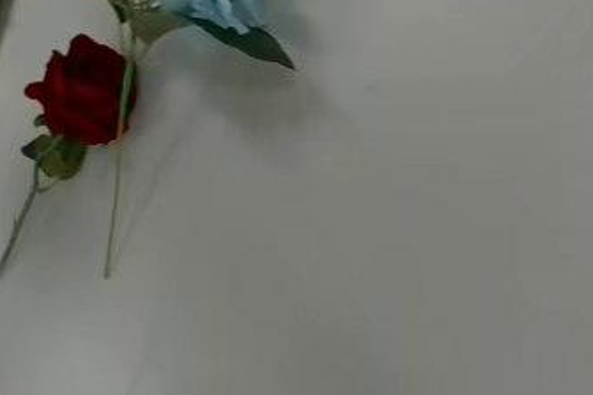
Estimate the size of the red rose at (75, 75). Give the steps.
True span ≈ 7.7 cm
Edges: (68, 137), (80, 36)
Apparent span = √((80 − 68)² + (137 − 36)²) = 102 px
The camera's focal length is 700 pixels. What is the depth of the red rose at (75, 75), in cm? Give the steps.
Distance = focal length × true span ÷ apparent span = 700 × 7.7 ÷ 102 = 52.8 cm
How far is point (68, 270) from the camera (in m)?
0.582
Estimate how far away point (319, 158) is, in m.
0.398
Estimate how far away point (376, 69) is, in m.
0.379
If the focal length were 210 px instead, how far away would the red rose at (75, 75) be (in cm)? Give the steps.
Distance = focal length × true span ÷ apparent span = 210 × 7.7 ÷ 102 = 15.9 cm
